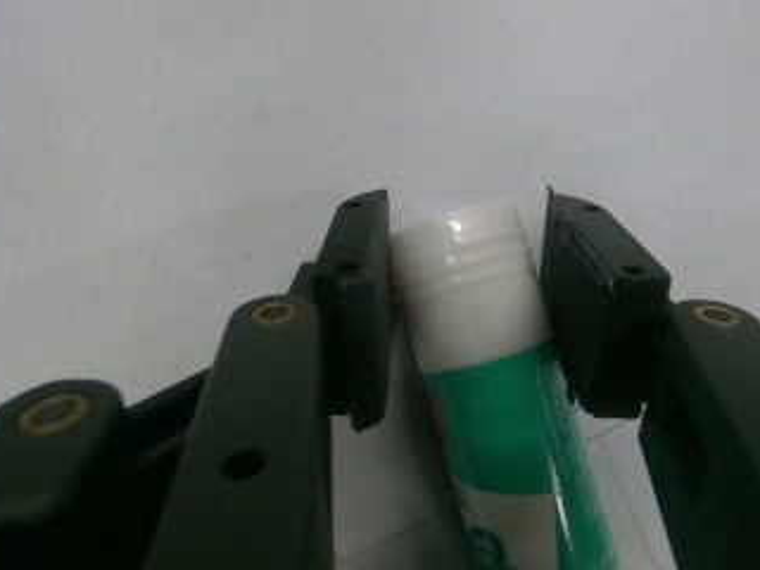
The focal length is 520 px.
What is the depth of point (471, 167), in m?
0.111
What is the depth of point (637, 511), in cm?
10.8
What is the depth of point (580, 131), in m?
0.115
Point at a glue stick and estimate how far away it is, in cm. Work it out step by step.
Pixel: (476, 314)
Opposite edges: (435, 417), (563, 381)
Span in pixels = sqrt((563 - 435)**2 + (417 - 381)**2) = 133 px
True span ~ 2.1 cm
Distance from the camera = focal length * true span / span in pixels = 520 * 2.1 / 133 = 8.2 cm
